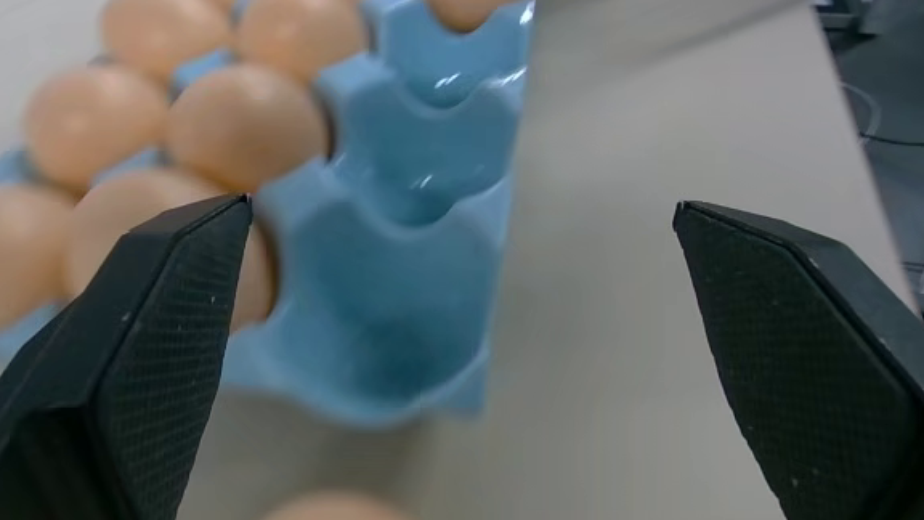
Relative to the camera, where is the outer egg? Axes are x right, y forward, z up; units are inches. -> (-3.6, 7.0, 0.7)
